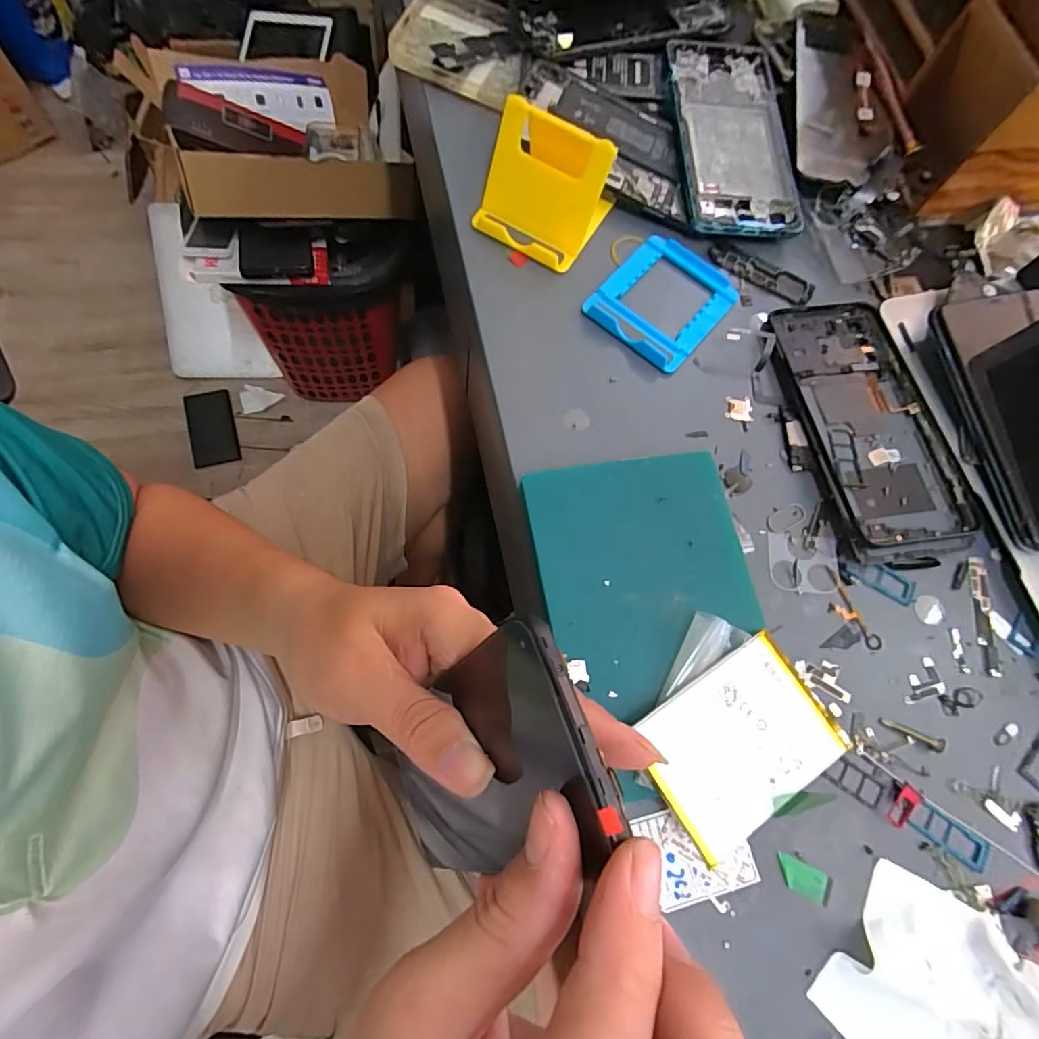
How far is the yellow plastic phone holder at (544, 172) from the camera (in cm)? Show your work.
Opposite edges: (573, 125), (509, 249)
True span: about 8.5 cm
Span in the image = sqrt((573 - 509)^2 + (249 - 125)^2) = 140 px
Focal length: about 520 px
Distance = focal length * true span / span in the image = 520 * 8.5 / 140 = 31.6 cm
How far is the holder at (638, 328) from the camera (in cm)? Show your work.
Opposite edges: (701, 257), (624, 345)
True span: about 7.3 cm
Span in the image = sqrt((701 - 624)^2 + (345 - 257)^2) = 117 px
Distance = focal length * true span / span in the image = 520 * 7.3 / 117 = 32.4 cm
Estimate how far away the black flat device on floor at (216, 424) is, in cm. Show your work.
Opposite edges: (204, 392), (217, 466)
True span: about 15.7 cm
Span in the image = sqrt((217 - 204)^2 + (466 - 392)^2) = 75 px
Distance = focal length * true span / span in the image = 520 * 15.7 / 75 = 108.9 cm
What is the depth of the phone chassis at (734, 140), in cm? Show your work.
Opposite edges: (716, 43), (747, 238)
True span: about 13.5 cm
Span in the image = sqrt((747 - 716)^2 + (238 - 43)^2) = 197 px
Distance = focal length * true span / span in the image = 520 * 13.5 / 197 = 35.6 cm
